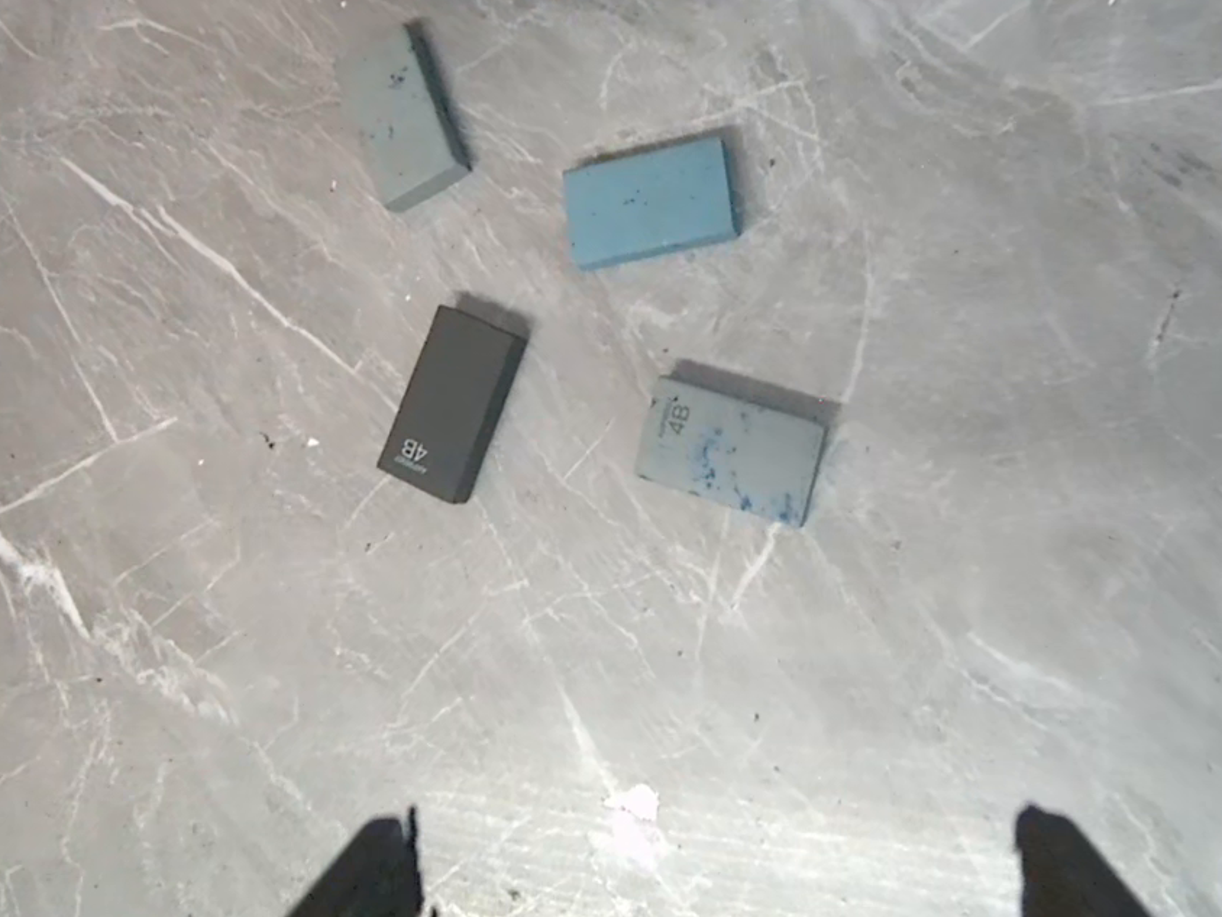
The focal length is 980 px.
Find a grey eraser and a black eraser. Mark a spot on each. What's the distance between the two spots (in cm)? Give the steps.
Grey eraser: at (395, 110), depth ≈ 27.4 cm
Black eraser: at (464, 370), depth ≈ 26.0 cm
Offset across the image ≈ 7.1 cm
Depth offset = 27.4 - 26.0 = 1.4 cm
Distance = sqrt(offset across the image^2 + depth offset^2) = sqrt(7.1^2 + 1.4^2) = 7.2 cm
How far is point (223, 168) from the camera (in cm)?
29.5
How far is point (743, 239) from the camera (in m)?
0.26
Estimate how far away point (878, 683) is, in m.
0.24
